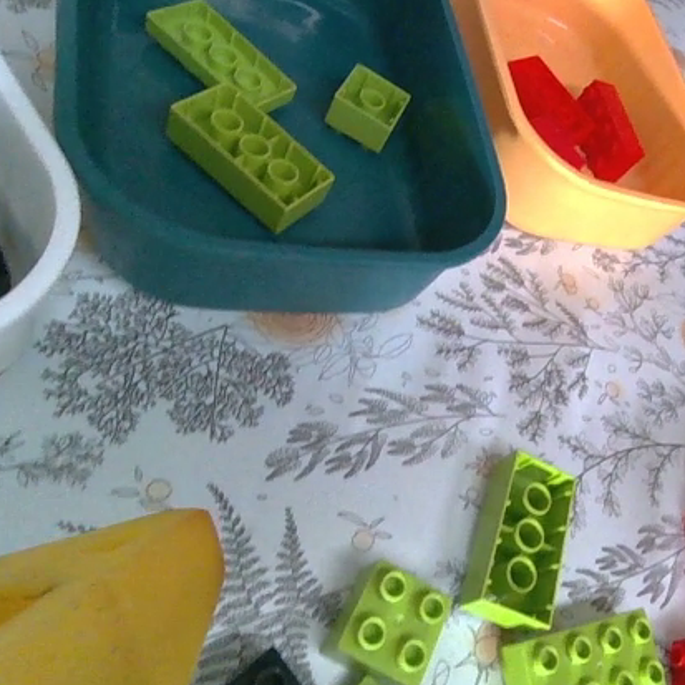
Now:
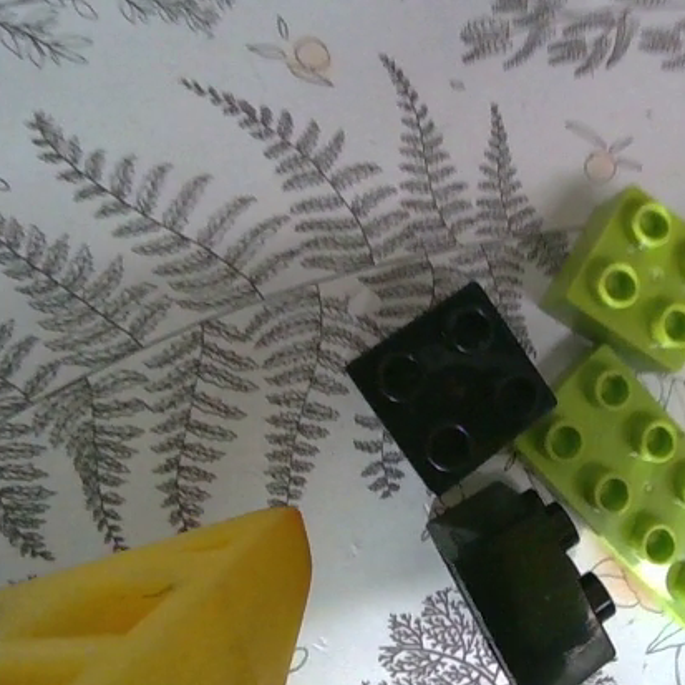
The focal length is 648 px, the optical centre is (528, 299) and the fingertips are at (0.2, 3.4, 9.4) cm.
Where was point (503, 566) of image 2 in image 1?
out of view
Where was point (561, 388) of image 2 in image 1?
out of view
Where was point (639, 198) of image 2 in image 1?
[386, 567]
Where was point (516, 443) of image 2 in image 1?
out of view
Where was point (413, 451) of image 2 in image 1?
out of view
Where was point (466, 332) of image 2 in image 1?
out of view
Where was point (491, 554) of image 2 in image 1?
out of view
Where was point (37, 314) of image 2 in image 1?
out of view
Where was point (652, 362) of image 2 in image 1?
[400, 684]
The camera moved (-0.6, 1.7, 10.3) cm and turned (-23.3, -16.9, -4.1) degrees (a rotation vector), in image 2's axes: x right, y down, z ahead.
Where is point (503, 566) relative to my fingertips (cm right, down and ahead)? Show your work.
In image 1: out of view, so can't triangulate
Depth by eye ~ 11.4 cm
Right of the camera = (x - centre x) * depth / focal length = (503 - 528) * 11.4 / 648 = -0.4 cm
Down from the camera = (y - centre y) * depth / focal length = (566 - 299) * 11.4 / 648 = 4.7 cm
From the fingertips = (right, down, depth) - fingertips = (-0.4, 4.7, 11.4) - (0.2, 3.4, 9.4) = (-0.6, 1.3, 2.0) cm
Between the fingers? no
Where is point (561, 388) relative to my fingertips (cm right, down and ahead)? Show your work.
In image 1: out of view, so can't triangulate
Depth by eye ~ 14.4 cm
Right of the camera = (x - centre x) * depth / focal length = (561 - 528) * 14.4 / 648 = 0.7 cm
Down from the camera = (y - centre y) * depth / focal length = (388 - 299) * 14.4 / 648 = 2.0 cm
From the fingertips = (right, down, depth) - fingertips = (0.7, 2.0, 14.4) - (0.2, 3.4, 9.4) = (0.5, -1.4, 5.0) cm
Between the fingers? no
